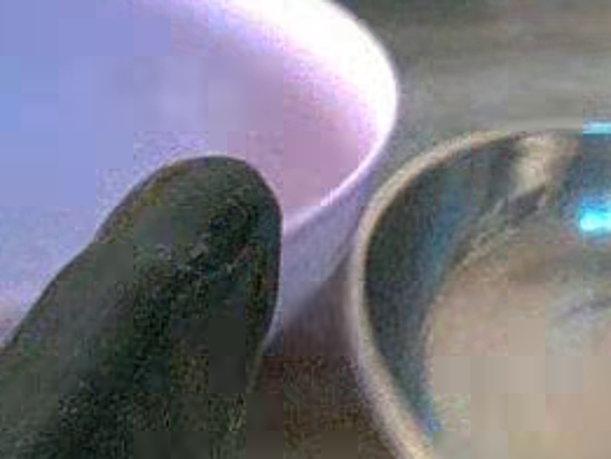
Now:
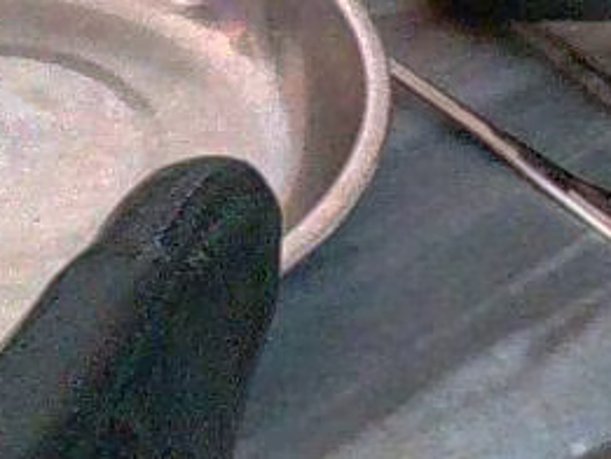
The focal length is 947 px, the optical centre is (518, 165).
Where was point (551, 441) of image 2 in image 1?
out of view
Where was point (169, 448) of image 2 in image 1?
on the gripper
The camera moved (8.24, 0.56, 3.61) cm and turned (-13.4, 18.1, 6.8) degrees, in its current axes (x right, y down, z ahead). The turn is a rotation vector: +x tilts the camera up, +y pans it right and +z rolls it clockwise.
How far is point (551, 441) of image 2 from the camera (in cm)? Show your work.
Same point in image 1: out of view, so can't triangulate
Estimated depth ~ 19.8 cm
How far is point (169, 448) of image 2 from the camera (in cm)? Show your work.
Same point in image 1: it moves with the camera, so can't triangulate
Estimated depth ~ 7.3 cm
